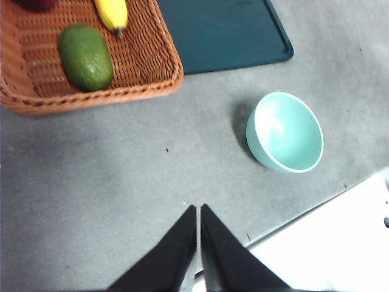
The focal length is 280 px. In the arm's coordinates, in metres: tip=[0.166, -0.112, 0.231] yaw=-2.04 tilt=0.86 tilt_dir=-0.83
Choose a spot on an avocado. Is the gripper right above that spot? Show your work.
Avocado: at (86, 56)
Where the gripper would land: (127, 249)
Offset right in the image ≈ -0.073 m
Offset up in the image ≈ 0.184 m
Image right, in the arm's axes = (cos(yaw), sin(yaw)) = (cos(-2.04), sin(-2.04)) = (-0.452, -0.892)
Image up, in the arm's axes = (-sin(yaw), cos(yaw)) = (0.892, -0.452)
Move = offset right × image right + offset up × image up = -0.073 × (-0.452, -0.892) + 0.184 × (0.892, -0.452) = (0.197, -0.018) m
New position = tip + move = (0.166, -0.112) + (0.197, -0.018) = (0.363, -0.130) m
Length of the move = √(0.197² + (-0.018)²) = 0.198 m
Lined up (within 0.02 m)? 0.198 ≥ 0.02, so no
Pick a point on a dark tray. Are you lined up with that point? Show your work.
Dark tray: at (222, 33)
Where the gripper would land: (127, 249)
Offset right in the image ≈ 0.120 m
Offset up in the image ≈ 0.347 m
Image right, in the arm's axes = (cos(yaw), sin(yaw)) = (cos(-2.04), sin(-2.04)) = (-0.452, -0.892)
Image up, in the arm's axes = (-sin(yaw), cos(yaw)) = (0.892, -0.452)
Move = offset right × image right + offset up × image up = 0.120 × (-0.452, -0.892) + 0.347 × (0.892, -0.452) = (0.255, -0.264) m
New position = tip + move = (0.166, -0.112) + (0.255, -0.264) = (0.421, -0.376) m
Length of the move = √(0.255² + (-0.264)²) = 0.367 m
Lined up (within 0.02 m)? 0.367 ≥ 0.02, so no
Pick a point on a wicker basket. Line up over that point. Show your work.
Wicker basket: at (159, 78)
Where the gripper would land: (127, 249)
Offset right in the image ≈ 0.011 m
Offset up in the image ≈ 0.196 m
Image right, in the arm's axes = (cos(yaw), sin(yaw)) = (cos(-2.04), sin(-2.04)) = (-0.452, -0.892)
Image up, in the arm's axes = (-sin(yaw), cos(yaw)) = (0.892, -0.452)
Move = offset right × image right + offset up × image up = 0.011 × (-0.452, -0.892) + 0.196 × (0.892, -0.452) = (0.170, -0.098) m
New position = tip + move = (0.166, -0.112) + (0.170, -0.098) = (0.336, -0.210) m
Length of the move = √(0.170² + (-0.098)²) = 0.196 m
Already lined up (within 0.02 m)? 0.196 ≥ 0.02, so no
